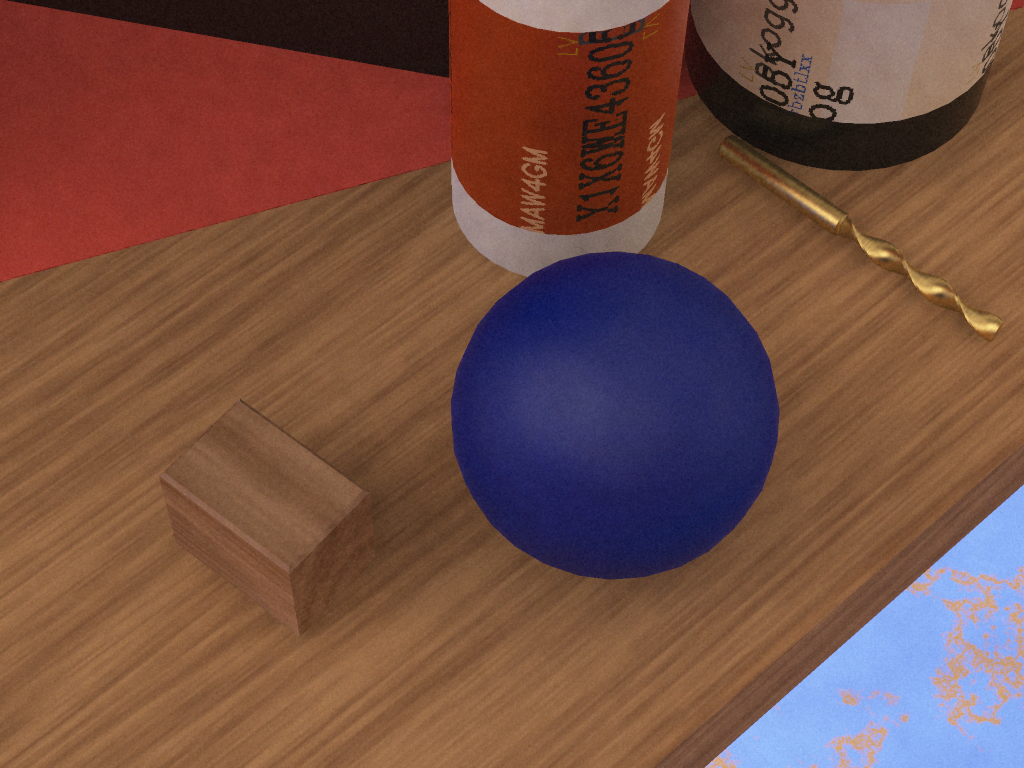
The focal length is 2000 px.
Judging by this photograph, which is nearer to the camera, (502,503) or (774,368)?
(502,503)

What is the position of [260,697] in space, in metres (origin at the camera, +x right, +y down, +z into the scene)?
(-0.044, 0.055, 0.348)

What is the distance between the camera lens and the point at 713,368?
1.066 feet

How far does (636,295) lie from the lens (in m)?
0.33

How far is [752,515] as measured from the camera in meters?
0.37

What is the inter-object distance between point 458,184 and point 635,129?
0.04 m

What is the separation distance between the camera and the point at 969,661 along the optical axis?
4.413 feet

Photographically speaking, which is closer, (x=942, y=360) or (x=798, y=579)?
(x=798, y=579)

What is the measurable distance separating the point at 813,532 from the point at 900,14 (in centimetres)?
9.9

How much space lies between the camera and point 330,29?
42.3cm

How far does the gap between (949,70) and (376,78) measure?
11.9 centimetres

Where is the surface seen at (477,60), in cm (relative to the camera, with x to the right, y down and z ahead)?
(-0.6, -5.7, 35.6)

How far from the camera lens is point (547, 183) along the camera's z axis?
37.3 cm

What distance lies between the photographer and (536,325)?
1.076 feet

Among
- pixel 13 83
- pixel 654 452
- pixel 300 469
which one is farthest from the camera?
pixel 13 83

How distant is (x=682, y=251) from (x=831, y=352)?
1.46 inches

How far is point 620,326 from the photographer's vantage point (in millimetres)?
323

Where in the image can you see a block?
(269, 516)
